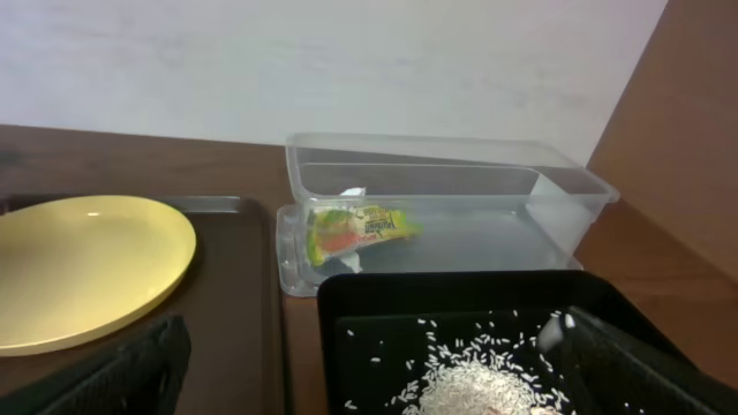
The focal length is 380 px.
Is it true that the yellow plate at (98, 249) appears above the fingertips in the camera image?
Yes.
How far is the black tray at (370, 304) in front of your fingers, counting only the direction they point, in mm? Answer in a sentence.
Ignoring sideways offset, the black tray at (370, 304) is ahead of the fingertips along the approach axis by 179 millimetres.
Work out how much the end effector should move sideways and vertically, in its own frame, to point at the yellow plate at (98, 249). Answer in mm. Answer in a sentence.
In the gripper's own frame, pointing the fingers straight at the yellow plate at (98, 249) calls for a shift of 243 millimetres to the left and 104 millimetres down.
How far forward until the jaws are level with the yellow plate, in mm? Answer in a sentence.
The fingertips would draw even with the yellow plate after a forward move of 216 millimetres.
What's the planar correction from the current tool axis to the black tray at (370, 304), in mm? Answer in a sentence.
To line the gripper up with the black tray at (370, 304) in its own frame, it should move 3 millimetres to the right and 134 millimetres down.
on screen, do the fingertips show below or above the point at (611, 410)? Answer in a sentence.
In the picture, the fingertips are above the point at (611, 410).
